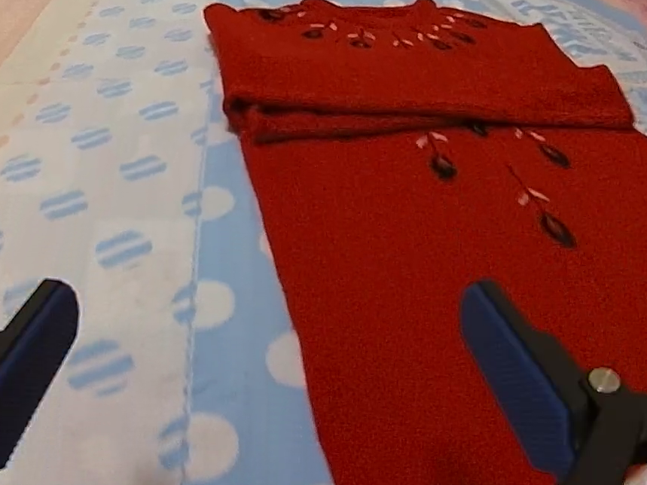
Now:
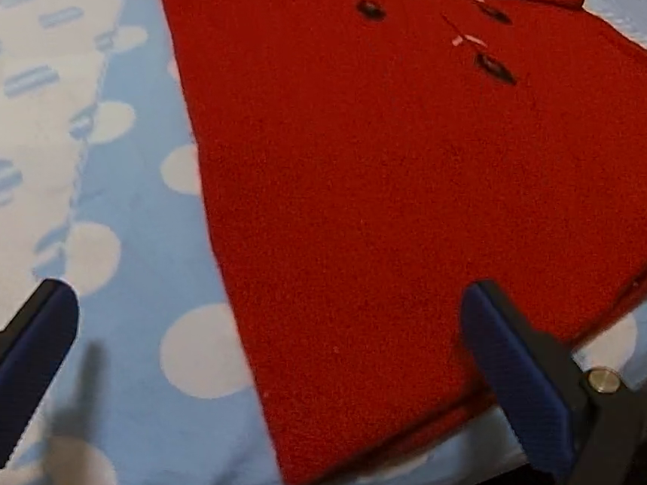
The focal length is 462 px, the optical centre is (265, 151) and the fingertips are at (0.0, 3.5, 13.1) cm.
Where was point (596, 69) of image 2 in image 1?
[646, 209]
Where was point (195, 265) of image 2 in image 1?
[303, 449]
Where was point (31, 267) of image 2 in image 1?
[157, 454]
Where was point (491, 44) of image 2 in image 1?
[553, 197]
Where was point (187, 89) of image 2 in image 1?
[280, 270]
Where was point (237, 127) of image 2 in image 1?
[332, 315]
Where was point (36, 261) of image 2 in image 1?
[161, 448]
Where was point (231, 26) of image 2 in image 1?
[315, 194]
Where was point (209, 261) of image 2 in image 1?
[316, 449]
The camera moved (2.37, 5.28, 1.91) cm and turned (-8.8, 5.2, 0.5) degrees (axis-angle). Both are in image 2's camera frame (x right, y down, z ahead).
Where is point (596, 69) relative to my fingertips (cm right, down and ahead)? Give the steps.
Match in image 1: (646, 209)
Lens distortion: too large to triangulate
Estimated depth: about 24.4 cm
Right of the camera: about 21.8 cm
Down from the camera: about -5.4 cm
From the fingertips = (right, down, depth) - fingertips = (21.8, -5.4, 24.4) - (0.0, 3.5, 13.1) = (21.8, -8.9, 11.3) cm
If I closed now, would that point be between the fingertips? no
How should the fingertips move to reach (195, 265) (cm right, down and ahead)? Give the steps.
Match in image 1: (303, 449)
Lens distortion: too large to triangulate
Estimated depth: about 14.2 cm
Right of the camera = (x - centre x) * depth / focal length = (195 - 265) * 14.2 / 462 = -2.2 cm
Down from the camera = (y - centre y) * depth / focal length = (265 - 151) * 14.2 / 462 = 3.5 cm
From the fingertips = (right, down, depth) - fingertips = (-2.2, 3.5, 14.2) - (0.0, 3.5, 13.1) = (-2.2, 0.0, 1.1) cm
If I closed now, would that point be between the fingertips? maybe
